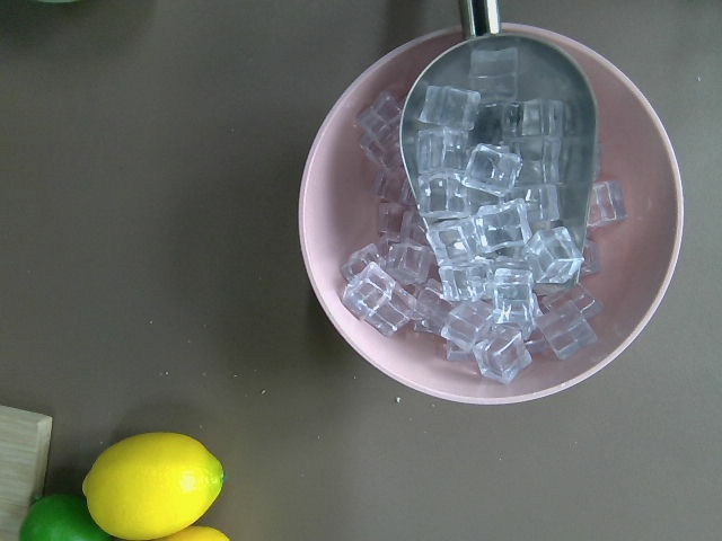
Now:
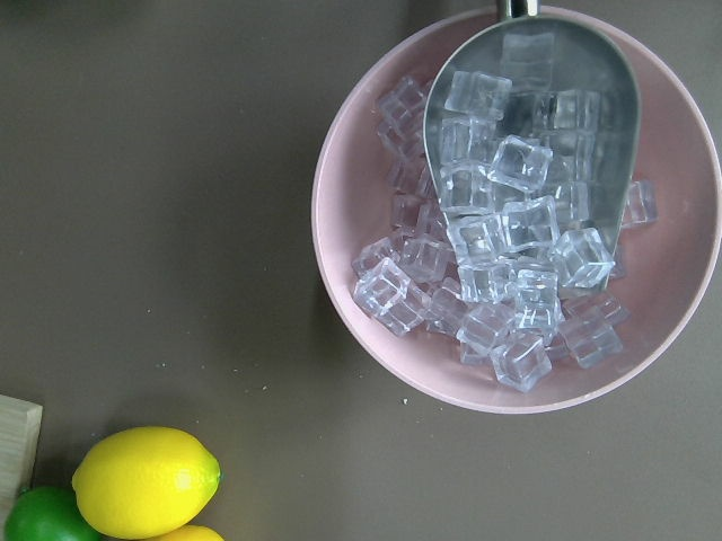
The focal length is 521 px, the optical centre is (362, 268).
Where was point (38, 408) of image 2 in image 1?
[48, 419]
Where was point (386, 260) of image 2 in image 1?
[371, 265]
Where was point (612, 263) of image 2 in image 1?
[581, 258]
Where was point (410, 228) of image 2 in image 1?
[394, 234]
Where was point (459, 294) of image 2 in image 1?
[442, 294]
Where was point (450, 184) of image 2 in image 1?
[428, 191]
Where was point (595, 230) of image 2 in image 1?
[565, 229]
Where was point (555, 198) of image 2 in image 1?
[525, 201]
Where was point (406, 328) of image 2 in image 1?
[394, 328]
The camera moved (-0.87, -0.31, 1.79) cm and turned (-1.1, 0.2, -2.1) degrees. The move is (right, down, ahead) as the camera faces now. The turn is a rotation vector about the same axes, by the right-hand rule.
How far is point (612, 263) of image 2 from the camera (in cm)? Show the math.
Match in image 1: (581, 258)
Lens distortion: small
With the camera's turn undone = (581, 258) rotated by (1.1, -0.2, 2.1) degrees = (579, 256)
Shift in x = 579 − 612 = -33 px
Pixels from centre = 579 − 362 = 217 px
Depth = (focal length × move right − pixels from centre × move ahead) / shift = (521 × (-0.87) − 217 × 1.79) / (-33) = (-453.27 − 388.43) / (-33) = -841.7 / (-33) = 25.5 cm
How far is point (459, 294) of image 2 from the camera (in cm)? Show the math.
Match in image 1: (442, 294)
Lens distortion: small
With the camera's turn undone = (442, 294) rotated by (1.1, -0.2, 2.1) degrees = (439, 287)
Shift in x = 439 − 459 = -20 px
Pixels from centre = 439 − 362 = 77 px
Depth = (focal length × move right − pixels from centre × move ahead) / shift = (521 × (-0.87) − 77 × 1.79) / (-20) = (-453.27 − 137.83) / (-20) = -591.1 / (-20) = 29.6 cm
